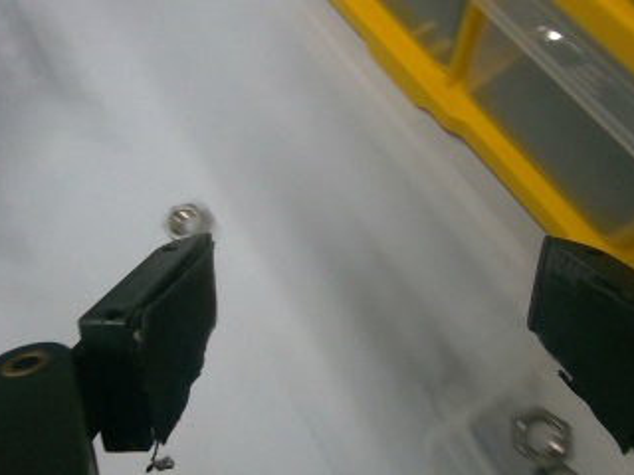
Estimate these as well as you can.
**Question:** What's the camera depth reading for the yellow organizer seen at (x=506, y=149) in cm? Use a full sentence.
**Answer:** The camera is separated from the yellow organizer seen at (x=506, y=149) by 21.8 centimeters.

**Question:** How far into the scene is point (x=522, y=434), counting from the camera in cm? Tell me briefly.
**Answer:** Point (x=522, y=434) has a depth from the camera of 20.0 centimeters.

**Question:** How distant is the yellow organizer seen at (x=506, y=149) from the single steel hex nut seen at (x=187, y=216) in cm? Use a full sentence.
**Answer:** A straight line from the single steel hex nut seen at (x=187, y=216) to the yellow organizer seen at (x=506, y=149) would be 17.5 centimeters long.

